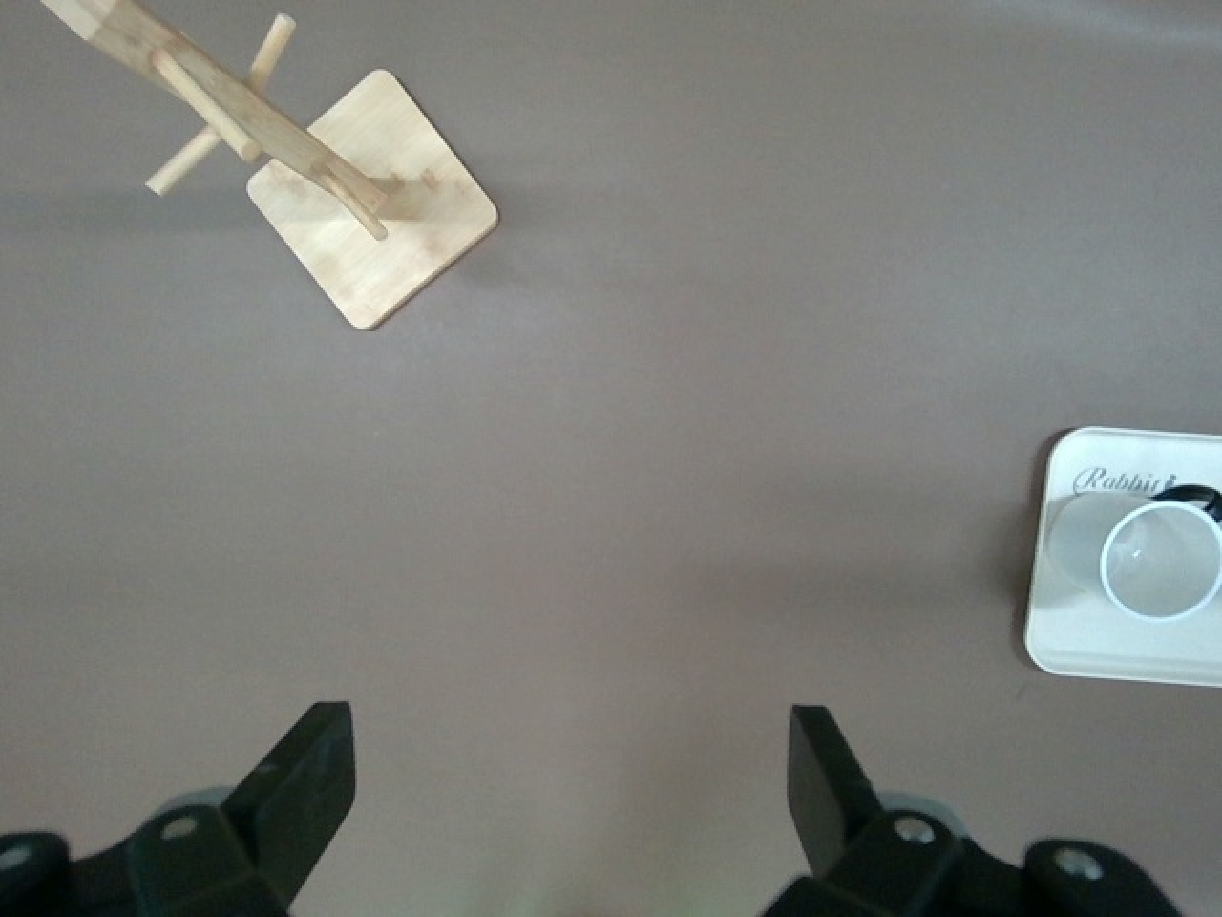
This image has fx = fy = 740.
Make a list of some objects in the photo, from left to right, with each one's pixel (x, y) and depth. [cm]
- wooden mug rack: [369, 197]; 60.1 cm
- white tray: [1072, 631]; 65.5 cm
- white mug: [1159, 558]; 62.2 cm

